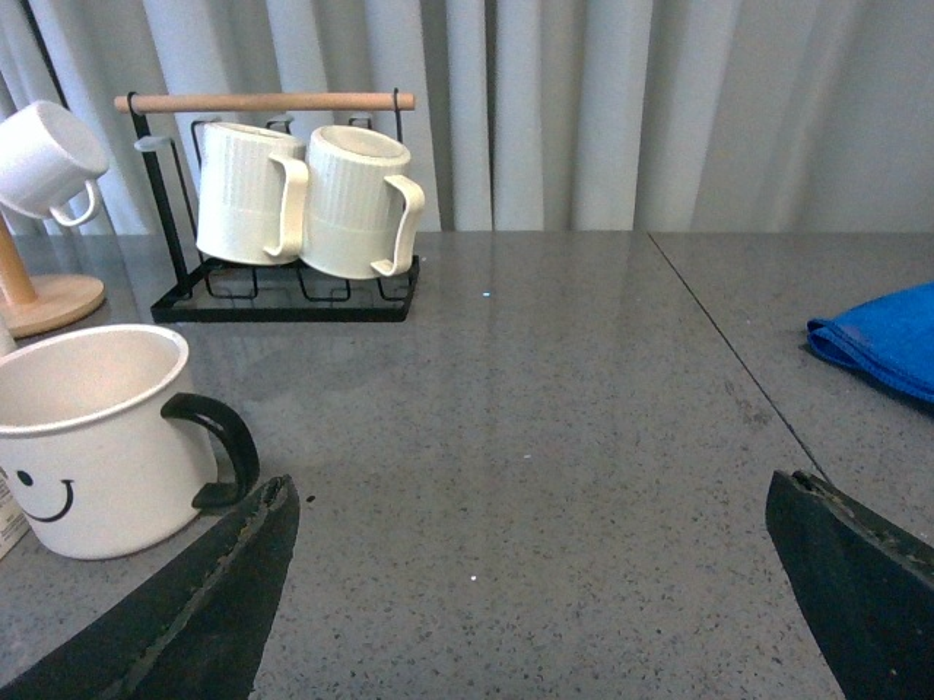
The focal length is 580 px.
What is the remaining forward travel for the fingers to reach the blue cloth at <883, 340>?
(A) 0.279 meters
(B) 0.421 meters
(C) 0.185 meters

A

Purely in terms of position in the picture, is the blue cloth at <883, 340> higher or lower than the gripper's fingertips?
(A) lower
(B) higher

B

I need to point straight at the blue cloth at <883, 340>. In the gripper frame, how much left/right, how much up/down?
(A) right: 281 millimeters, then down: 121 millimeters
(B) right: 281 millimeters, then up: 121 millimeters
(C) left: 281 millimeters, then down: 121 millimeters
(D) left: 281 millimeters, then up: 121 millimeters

A

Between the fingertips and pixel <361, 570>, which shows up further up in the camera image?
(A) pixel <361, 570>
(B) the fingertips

B

